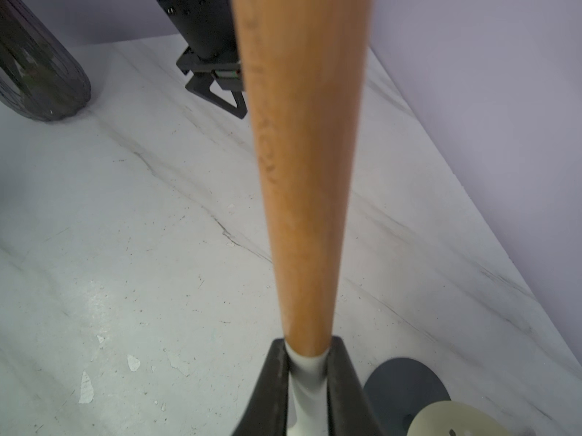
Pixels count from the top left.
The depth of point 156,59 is 443 mm.
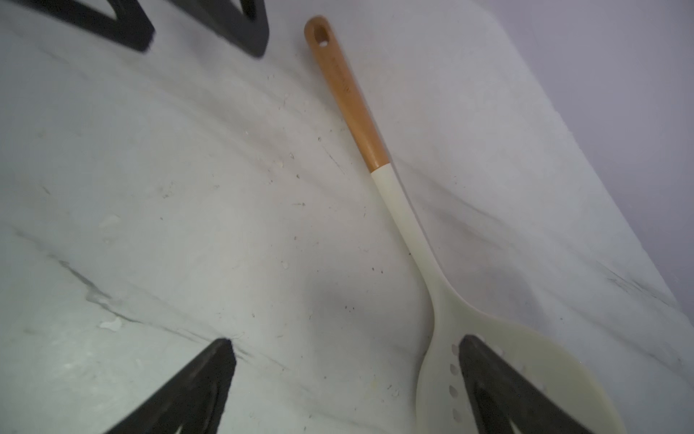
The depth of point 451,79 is 247 mm.
